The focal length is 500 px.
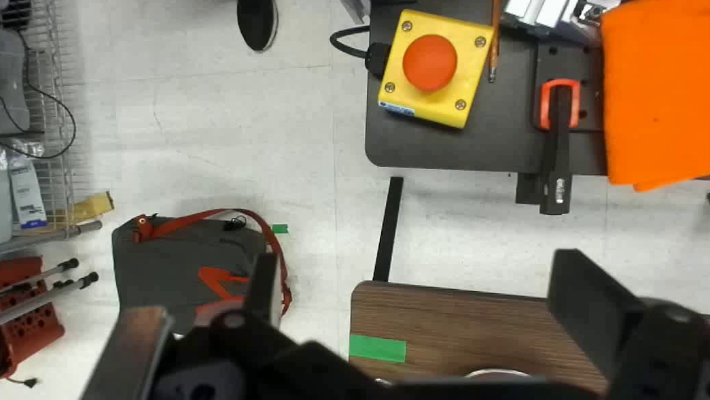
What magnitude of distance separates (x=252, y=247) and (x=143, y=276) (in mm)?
283

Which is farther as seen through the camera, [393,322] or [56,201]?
[56,201]

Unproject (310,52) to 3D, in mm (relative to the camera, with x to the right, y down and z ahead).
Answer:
(-113, -371, 1268)

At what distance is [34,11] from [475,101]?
4.883 ft

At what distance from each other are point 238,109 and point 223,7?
26.5cm

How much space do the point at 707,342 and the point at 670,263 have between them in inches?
46.33

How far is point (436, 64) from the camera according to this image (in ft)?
1.258

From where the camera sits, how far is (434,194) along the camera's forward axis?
1.209 metres

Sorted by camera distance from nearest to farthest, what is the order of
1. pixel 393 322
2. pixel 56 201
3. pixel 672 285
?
pixel 393 322, pixel 672 285, pixel 56 201

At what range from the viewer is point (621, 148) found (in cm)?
42.2

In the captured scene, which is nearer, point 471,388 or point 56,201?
point 471,388

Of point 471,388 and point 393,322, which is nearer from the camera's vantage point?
point 471,388

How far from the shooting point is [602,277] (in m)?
0.138

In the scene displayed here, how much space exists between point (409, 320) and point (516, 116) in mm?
232

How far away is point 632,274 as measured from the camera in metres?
1.134

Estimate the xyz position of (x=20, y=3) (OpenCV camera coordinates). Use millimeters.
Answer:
(-983, -577, 1441)

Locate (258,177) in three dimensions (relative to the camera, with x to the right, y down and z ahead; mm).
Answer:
(-260, -59, 1331)

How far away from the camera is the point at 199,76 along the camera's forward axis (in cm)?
134.1

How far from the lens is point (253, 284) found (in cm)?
13.4

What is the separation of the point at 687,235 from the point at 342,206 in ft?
2.525

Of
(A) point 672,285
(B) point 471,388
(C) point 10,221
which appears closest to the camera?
(B) point 471,388

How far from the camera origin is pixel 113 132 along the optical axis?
1416mm

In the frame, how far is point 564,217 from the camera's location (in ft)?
3.778
